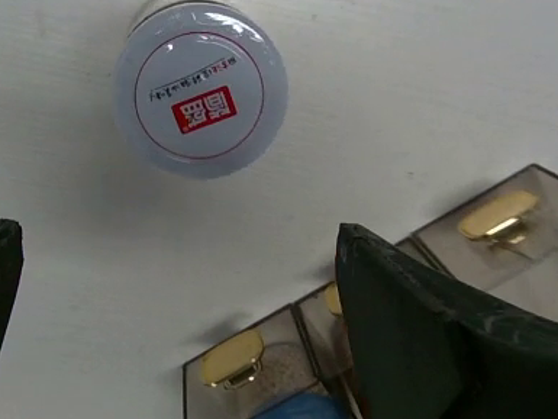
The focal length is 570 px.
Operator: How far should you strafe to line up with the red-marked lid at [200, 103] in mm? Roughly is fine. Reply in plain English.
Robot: That's 6 millimeters to the right.
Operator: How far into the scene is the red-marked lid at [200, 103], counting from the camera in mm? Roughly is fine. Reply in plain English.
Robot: Its depth is about 195 millimeters.
